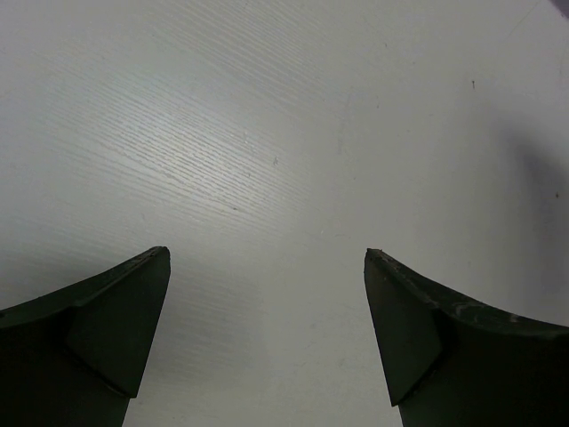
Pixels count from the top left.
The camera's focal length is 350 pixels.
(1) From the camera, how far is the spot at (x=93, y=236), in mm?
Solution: 233
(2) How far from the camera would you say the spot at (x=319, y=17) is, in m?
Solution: 0.300
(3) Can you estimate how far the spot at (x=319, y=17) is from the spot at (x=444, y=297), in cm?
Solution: 28.6
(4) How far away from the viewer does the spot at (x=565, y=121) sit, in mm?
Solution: 458
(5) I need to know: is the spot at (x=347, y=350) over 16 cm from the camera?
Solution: Yes
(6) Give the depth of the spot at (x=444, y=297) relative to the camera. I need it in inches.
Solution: 3.5
